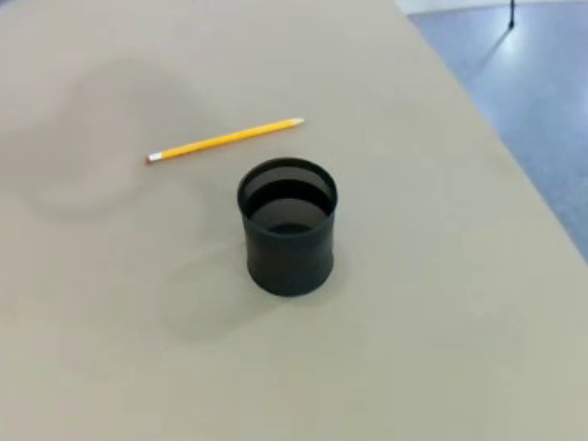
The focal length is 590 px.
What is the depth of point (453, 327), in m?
0.538
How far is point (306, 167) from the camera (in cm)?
49.1
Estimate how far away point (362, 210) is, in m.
0.591
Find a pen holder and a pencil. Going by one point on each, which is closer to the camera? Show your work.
Pen holder: at (288, 196), depth: about 52.0 cm
Pencil: at (294, 121), depth: about 63.7 cm
Depths: 52.0 < 63.7
Closer: pen holder
